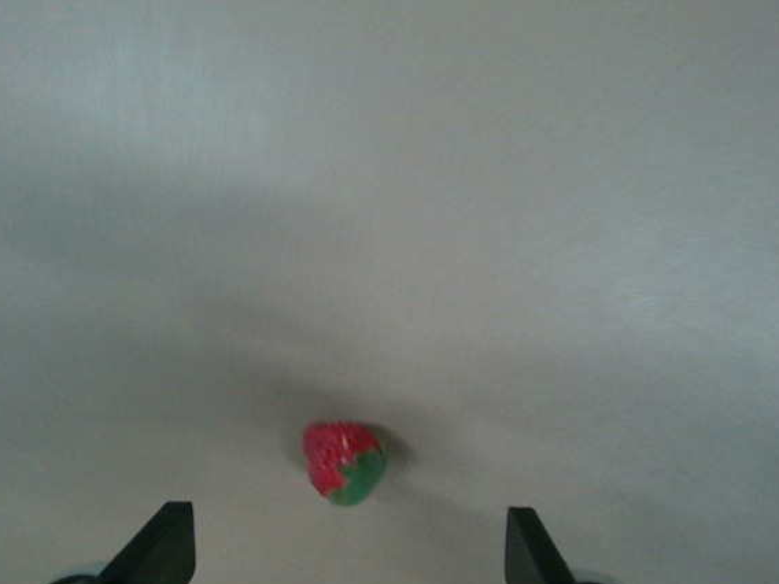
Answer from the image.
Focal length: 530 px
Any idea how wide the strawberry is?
3.1 centimetres
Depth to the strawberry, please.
20.0 centimetres
